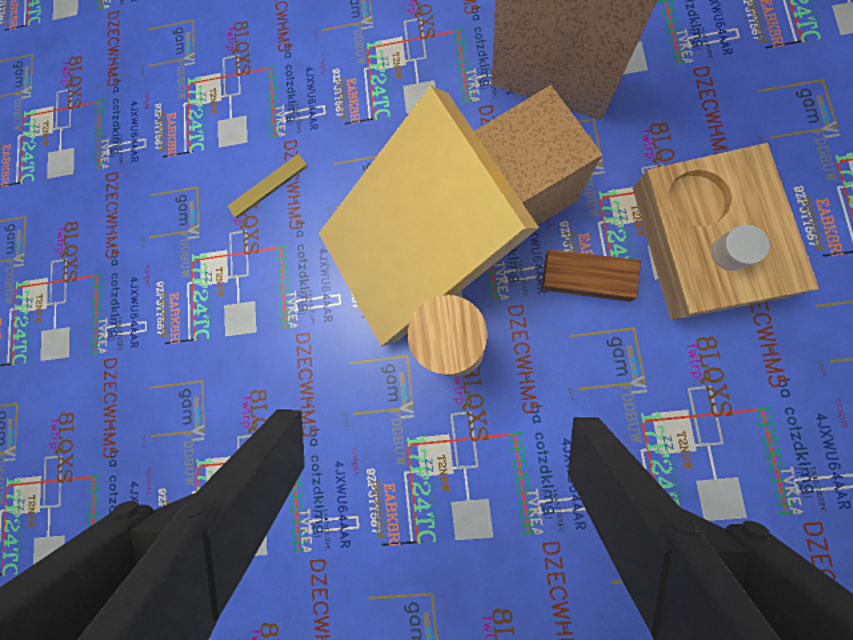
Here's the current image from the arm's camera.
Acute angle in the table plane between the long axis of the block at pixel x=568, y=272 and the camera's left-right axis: 9 degrees
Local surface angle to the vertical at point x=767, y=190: 90 degrees
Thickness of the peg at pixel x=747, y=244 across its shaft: 23 millimeters
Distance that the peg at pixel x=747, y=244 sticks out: 16 millimeters
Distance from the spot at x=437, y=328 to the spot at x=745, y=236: 186 millimeters
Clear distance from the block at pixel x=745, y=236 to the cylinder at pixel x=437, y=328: 123 millimeters
